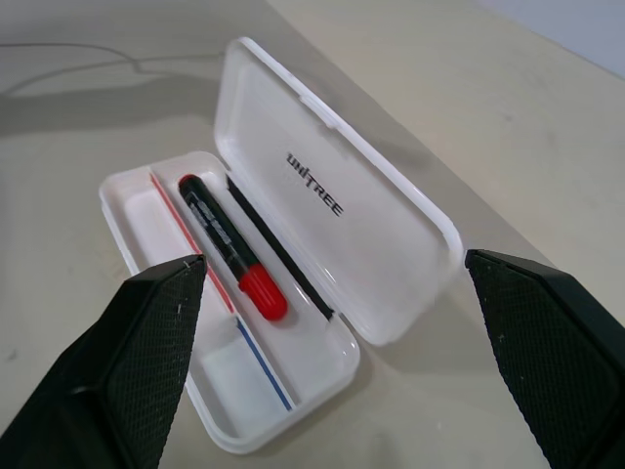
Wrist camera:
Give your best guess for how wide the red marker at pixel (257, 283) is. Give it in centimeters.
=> Just about 1.7 cm.
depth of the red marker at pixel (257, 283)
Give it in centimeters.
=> Maybe 22.2 cm.
